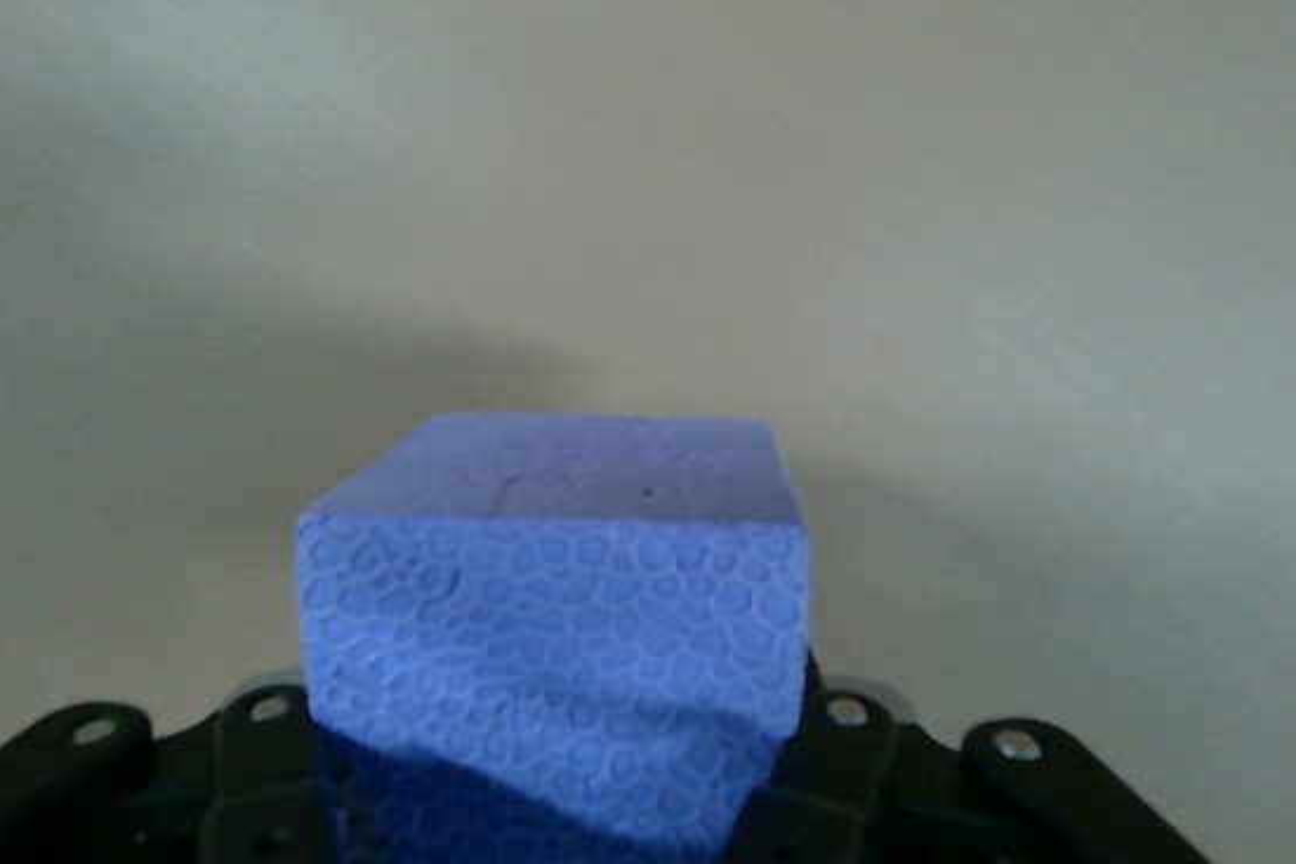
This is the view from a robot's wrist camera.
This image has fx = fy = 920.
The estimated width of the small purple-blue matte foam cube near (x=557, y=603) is 6.0 cm.
